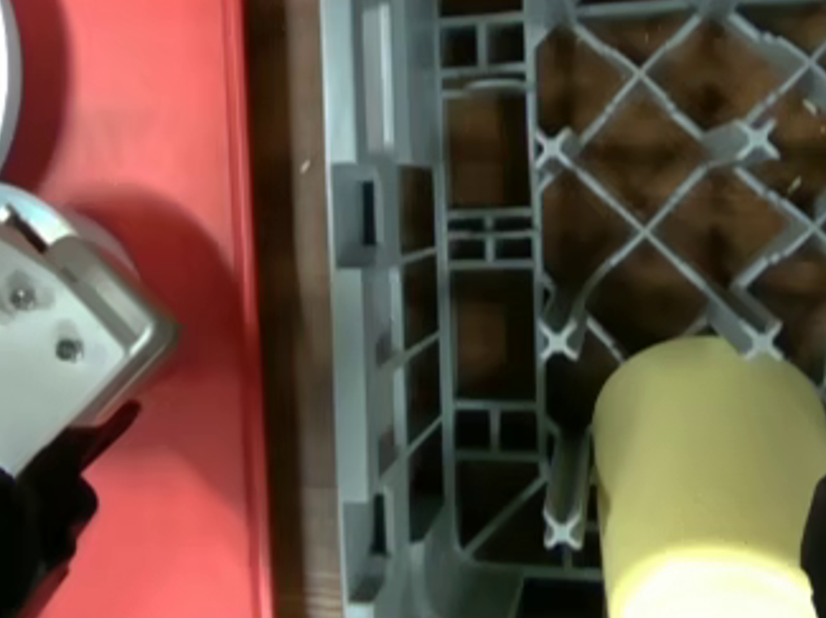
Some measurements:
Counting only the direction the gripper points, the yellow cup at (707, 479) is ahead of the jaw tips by 9 cm.
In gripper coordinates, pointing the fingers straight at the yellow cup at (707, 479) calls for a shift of 8 cm right and 8 cm down.
